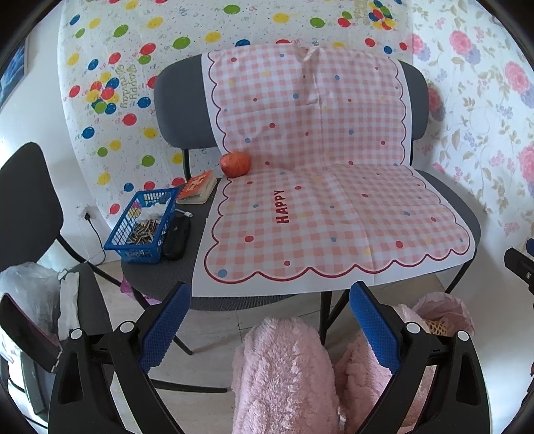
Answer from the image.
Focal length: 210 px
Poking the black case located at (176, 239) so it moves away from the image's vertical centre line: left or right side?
right
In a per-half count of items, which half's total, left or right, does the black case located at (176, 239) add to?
left
